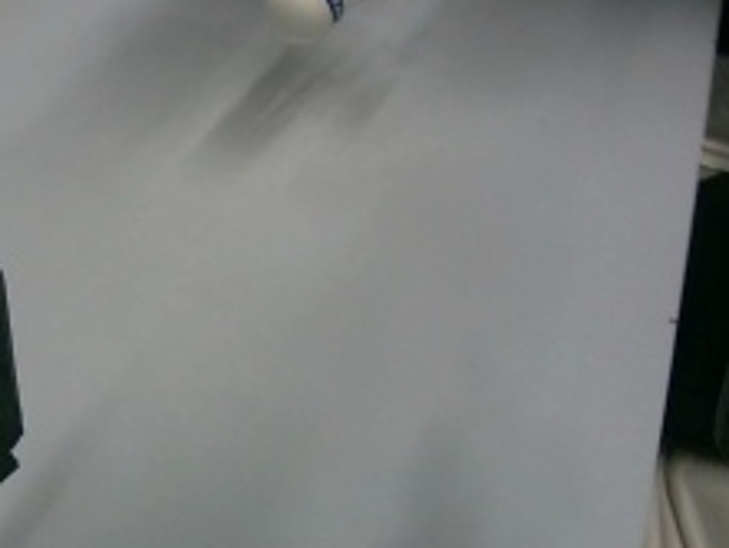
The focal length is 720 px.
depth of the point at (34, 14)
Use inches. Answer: 13.9 inches
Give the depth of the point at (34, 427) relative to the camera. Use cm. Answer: 20.3 centimetres
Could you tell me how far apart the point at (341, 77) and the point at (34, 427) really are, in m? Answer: 0.212 metres
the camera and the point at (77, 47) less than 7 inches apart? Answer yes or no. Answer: no
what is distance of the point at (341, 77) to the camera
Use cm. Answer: 33.8 centimetres
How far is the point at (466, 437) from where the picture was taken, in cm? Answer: 21.8 centimetres
